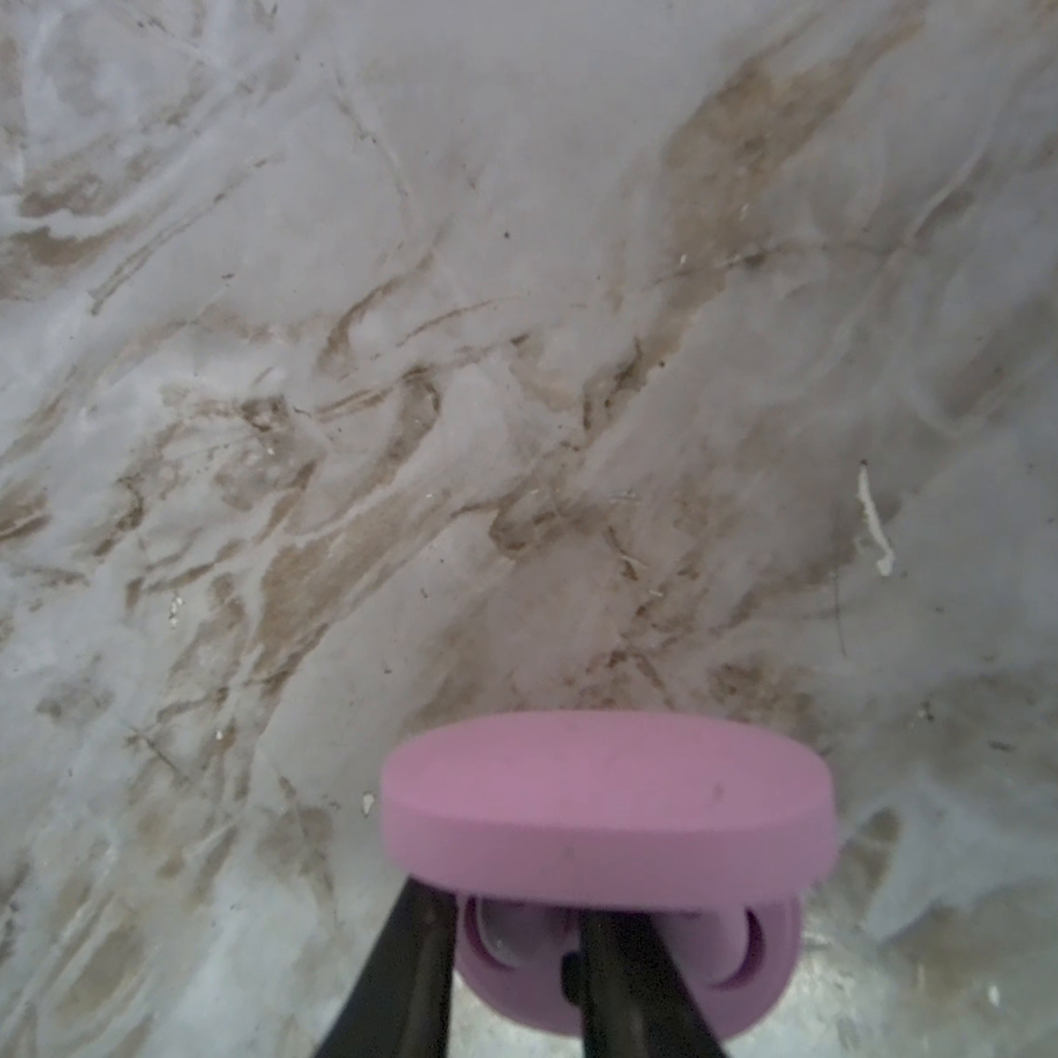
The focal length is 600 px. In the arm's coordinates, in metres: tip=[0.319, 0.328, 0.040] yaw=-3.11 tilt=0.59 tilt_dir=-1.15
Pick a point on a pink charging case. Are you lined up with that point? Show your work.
Pink charging case: pixel (600, 805)
Going straight down, the gripper lands at: (537, 807)
Error right in the picture ≈ 0.017 m
Error up in the picture ≈ 0.019 m
Picture right, in the arm's axes = (cos(yaw), sin(yaw)) = (cos(-3.11), sin(-3.11)) = (-1.000, -0.032)
Picture up, in the arm's axes = (-sin(yaw), cos(yaw)) = (0.032, -1.000)
Move = error right × picture right + error up × picture up = 0.017 × (-1.000, -0.032) + 0.019 × (0.032, -1.000) = (-0.016, -0.020) m
New position = tip + move = (0.319, 0.328) + (-0.016, -0.020) = (0.303, 0.308) m
Distance to move = √((-0.016)² + (-0.020)²) = 0.026 m
Lined up (within 0.02 m)? 0.026 ≥ 0.02, so no
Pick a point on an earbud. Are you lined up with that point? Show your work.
Earbud: pixel (521, 940)
Going straight down, the gripper lands at: (537, 807)
Error right in the picture ≈ 0.001 m
Error up in the picture ≈ -0.012 m
Picture right, in the arm's axes = (cos(yaw), sin(yaw)) = (cos(-3.11), sin(-3.11)) = (-1.000, -0.032)
Picture up, in the arm's axes = (-sin(yaw), cos(yaw)) = (0.032, -1.000)
Move = error right × picture right + error up × picture up = 0.001 × (-1.000, -0.032) + (-0.012) × (0.032, -1.000) = (-0.001, 0.012) m
New position = tip + move = (0.319, 0.328) + (-0.001, 0.012) = (0.318, 0.340) m
Distance to move = √((-0.001)² + 0.012²) = 0.012 m
Lined up (within 0.02 m)? 0.012 < 0.02, so yes
